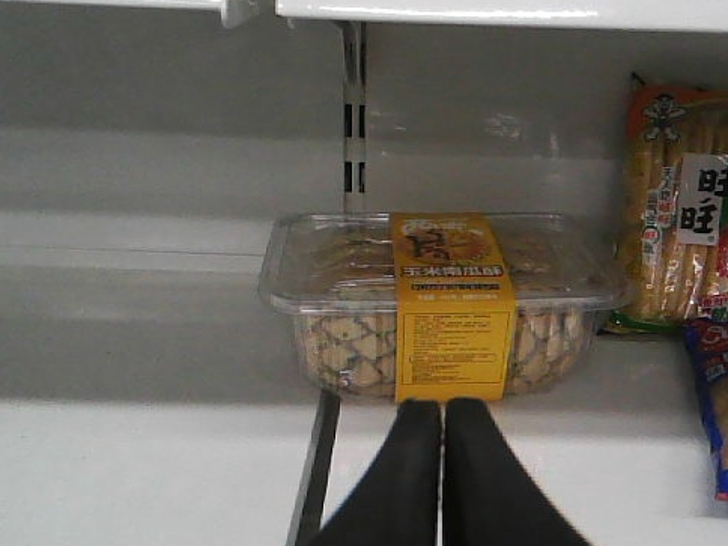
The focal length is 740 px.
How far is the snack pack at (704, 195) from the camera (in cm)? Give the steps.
True size ≈ 17.7 cm
Opposite edges: (693, 318), (714, 92)
Size in the image = √((714 - 693)² + (318 - 92)²) = 227 px
Depth = focal length × true size / size in the image = 740 × 17.7 / 227 = 57.7 cm
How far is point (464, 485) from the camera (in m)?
0.09
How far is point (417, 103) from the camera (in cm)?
61.3
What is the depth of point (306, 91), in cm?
61.0
